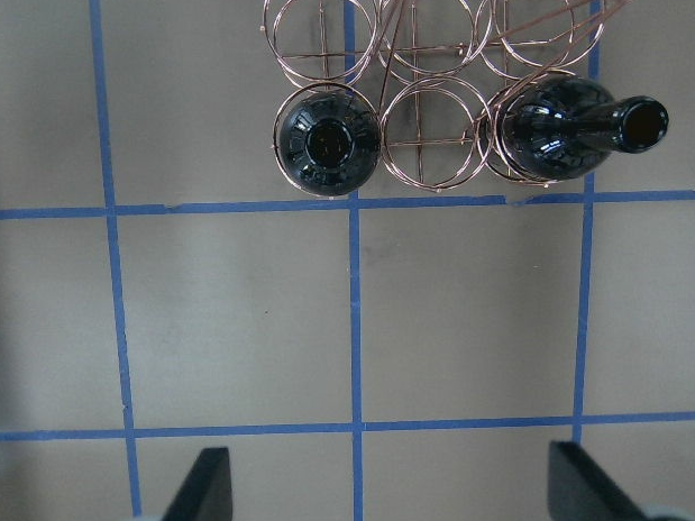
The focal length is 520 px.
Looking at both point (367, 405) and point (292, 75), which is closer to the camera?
point (292, 75)

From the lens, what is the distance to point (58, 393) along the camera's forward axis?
551mm

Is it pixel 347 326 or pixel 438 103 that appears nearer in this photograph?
pixel 438 103

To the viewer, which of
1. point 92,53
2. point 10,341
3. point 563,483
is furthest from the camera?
point 10,341

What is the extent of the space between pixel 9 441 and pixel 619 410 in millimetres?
659

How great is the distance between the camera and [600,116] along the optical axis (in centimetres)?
28.8

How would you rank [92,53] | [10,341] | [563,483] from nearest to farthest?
[563,483], [92,53], [10,341]

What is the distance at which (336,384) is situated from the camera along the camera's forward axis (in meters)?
0.551

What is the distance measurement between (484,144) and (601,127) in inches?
7.42

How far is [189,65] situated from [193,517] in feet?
1.559

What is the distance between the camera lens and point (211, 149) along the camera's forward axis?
51.3cm

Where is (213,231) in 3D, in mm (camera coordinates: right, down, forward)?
(-135, -29, 526)

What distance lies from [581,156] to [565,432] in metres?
0.350

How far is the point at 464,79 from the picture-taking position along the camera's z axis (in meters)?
0.503

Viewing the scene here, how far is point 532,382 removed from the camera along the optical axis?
1.808ft

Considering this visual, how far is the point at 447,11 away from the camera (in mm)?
494

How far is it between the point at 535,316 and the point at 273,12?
40.0cm

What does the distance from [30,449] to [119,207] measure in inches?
11.24

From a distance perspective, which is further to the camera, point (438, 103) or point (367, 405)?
point (367, 405)

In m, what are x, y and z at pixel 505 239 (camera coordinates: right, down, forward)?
(0.161, -0.021, 0.528)

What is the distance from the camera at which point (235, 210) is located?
0.522 meters

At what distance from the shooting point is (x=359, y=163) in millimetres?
344

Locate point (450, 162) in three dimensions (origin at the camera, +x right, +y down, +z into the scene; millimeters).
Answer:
(103, -98, 515)
